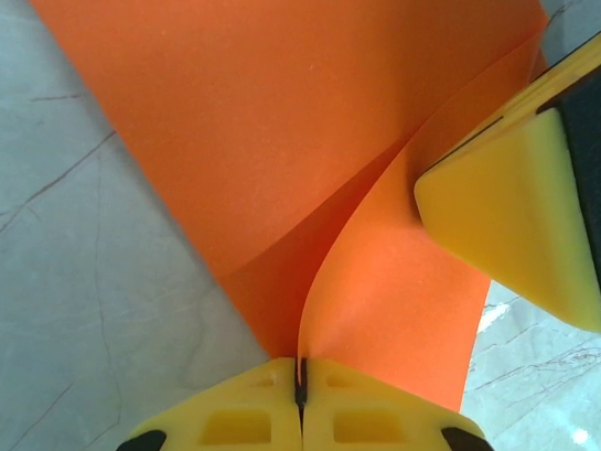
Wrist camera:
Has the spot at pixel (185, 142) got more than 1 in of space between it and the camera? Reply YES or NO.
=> YES
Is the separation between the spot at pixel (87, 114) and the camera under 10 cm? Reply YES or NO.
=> YES
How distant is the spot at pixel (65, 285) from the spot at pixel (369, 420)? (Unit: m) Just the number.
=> 0.056
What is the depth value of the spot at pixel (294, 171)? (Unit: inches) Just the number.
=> 3.3
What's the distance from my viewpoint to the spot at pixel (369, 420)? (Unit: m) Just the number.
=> 0.071
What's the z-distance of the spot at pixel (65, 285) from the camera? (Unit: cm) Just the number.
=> 7.3
